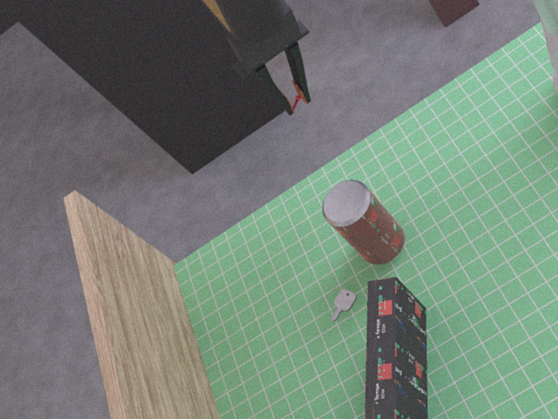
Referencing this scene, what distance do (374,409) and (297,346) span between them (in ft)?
0.742

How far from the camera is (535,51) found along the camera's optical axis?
1196 millimetres

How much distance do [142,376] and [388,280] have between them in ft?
1.031

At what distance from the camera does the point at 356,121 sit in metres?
2.568

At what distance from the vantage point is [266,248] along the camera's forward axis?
126.9 cm

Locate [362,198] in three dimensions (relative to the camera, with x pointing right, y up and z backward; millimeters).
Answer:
(103, 14, -1069)

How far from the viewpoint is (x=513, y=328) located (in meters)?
1.024

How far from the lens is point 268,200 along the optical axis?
102.09 inches

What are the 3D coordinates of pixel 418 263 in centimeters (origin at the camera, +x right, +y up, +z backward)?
(18.2, -7.1, -112.9)

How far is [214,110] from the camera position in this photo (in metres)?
2.638

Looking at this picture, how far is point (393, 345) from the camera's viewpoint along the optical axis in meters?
0.979

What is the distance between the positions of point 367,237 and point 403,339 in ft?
0.492

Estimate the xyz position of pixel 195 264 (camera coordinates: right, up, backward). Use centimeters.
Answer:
(-12.7, -8.4, -132.3)

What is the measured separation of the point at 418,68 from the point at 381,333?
5.495ft

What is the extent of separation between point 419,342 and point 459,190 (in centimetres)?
22.3

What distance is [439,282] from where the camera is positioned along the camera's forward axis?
1.102 meters

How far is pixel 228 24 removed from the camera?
98.5cm
